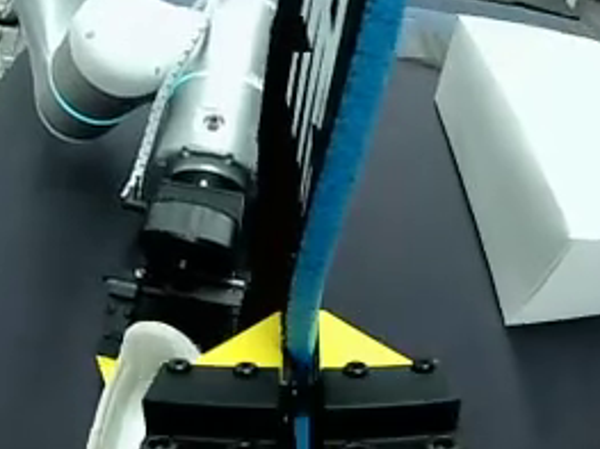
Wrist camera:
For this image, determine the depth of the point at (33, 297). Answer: 40.7 cm
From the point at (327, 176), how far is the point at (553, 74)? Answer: 53.8 cm
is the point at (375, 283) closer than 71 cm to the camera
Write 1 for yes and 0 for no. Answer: 1
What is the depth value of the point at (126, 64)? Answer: 35.2 cm
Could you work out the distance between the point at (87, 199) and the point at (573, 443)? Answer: 55.2 cm
